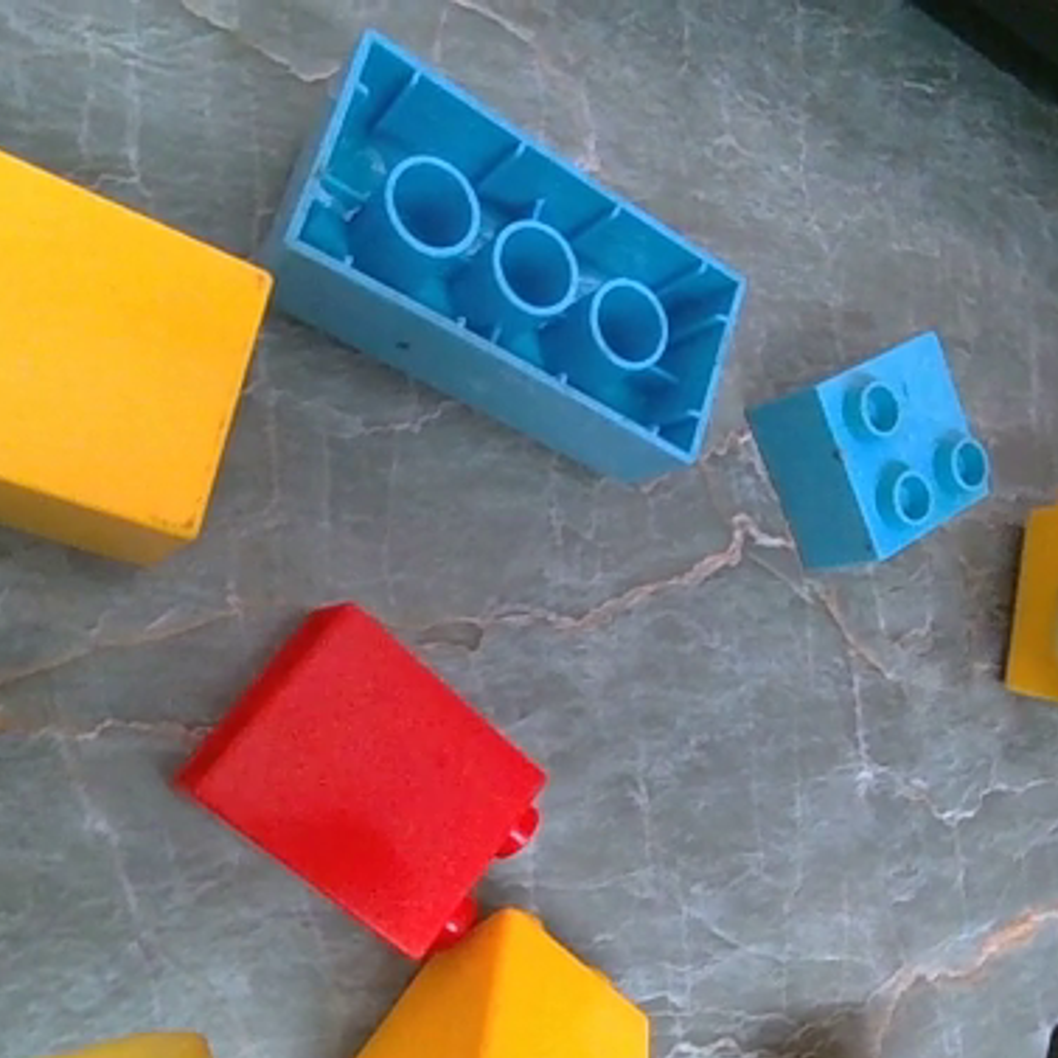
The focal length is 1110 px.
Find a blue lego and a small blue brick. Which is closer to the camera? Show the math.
Blue lego: pixel (439, 239), depth ≈ 15.0 cm
Small blue brick: pixel (876, 461), depth ≈ 18.8 cm
Compare the depths: 15.0 < 18.8
Answer: blue lego
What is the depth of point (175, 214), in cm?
14.7
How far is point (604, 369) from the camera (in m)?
0.159
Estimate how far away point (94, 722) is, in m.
0.141
